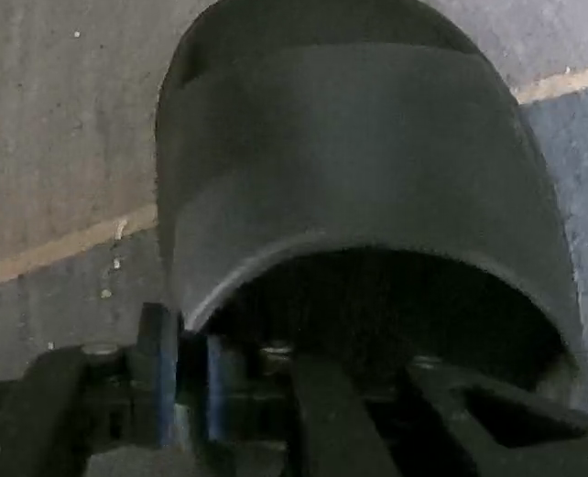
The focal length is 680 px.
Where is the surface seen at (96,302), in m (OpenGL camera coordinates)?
(-0.069, -0.023, -0.233)

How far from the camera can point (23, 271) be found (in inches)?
9.43

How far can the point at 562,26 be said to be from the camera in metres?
0.265

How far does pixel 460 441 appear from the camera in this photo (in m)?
0.074

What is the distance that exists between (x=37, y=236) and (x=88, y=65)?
3.16 inches

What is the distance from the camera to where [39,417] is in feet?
0.248

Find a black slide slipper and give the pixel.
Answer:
(349, 155)

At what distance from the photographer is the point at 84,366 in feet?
0.310

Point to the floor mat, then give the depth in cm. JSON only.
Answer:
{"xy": [74, 1], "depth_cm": 29.1}

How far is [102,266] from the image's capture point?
0.238 metres

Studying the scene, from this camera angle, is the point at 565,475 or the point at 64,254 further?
the point at 64,254

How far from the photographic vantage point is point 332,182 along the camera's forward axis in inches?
5.06

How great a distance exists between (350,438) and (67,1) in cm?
27.6

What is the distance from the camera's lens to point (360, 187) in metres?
0.128

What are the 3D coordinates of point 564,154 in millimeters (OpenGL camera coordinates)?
(103, 29, -242)

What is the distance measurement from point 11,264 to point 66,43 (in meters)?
0.105

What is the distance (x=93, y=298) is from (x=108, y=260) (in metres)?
0.015
